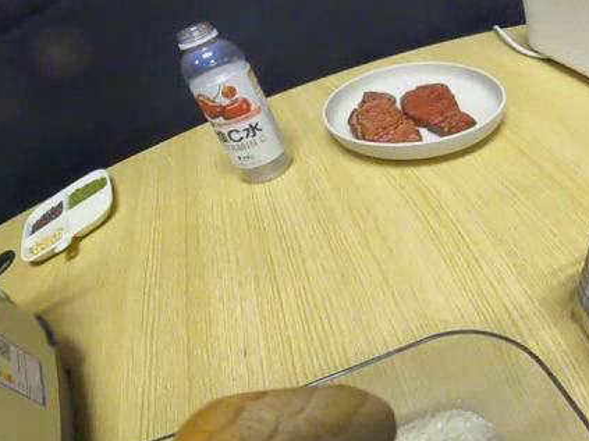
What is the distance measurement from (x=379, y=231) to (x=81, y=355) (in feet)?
0.986

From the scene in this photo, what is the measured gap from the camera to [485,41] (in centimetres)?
61.5

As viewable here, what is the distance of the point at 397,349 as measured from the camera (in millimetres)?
279

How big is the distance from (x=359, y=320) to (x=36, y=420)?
23.7 centimetres

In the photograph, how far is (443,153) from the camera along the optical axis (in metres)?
0.406

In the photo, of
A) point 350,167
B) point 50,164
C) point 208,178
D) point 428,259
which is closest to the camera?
point 428,259

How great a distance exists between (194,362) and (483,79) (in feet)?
1.493

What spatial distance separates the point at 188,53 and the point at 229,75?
0.151 ft

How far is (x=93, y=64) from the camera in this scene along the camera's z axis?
59.5cm

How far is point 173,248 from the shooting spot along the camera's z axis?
453mm

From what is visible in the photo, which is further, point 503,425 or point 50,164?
point 50,164

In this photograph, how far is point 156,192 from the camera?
0.562m

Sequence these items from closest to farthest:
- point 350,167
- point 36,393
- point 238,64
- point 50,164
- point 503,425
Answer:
point 503,425
point 36,393
point 238,64
point 350,167
point 50,164

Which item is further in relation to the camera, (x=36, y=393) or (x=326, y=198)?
(x=326, y=198)

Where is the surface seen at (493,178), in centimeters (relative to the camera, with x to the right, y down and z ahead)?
(18.1, -4.7, 37.7)

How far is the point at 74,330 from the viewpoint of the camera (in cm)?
40.2

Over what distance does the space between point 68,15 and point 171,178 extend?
326 millimetres

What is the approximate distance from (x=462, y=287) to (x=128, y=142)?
597mm

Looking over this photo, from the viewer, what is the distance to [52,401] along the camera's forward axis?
258 mm

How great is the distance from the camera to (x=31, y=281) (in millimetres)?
509

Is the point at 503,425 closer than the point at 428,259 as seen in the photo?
Yes

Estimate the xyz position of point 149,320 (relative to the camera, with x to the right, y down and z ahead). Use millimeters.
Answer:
(-129, 101, 378)

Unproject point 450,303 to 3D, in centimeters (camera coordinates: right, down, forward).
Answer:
(11.0, 6.2, 29.4)
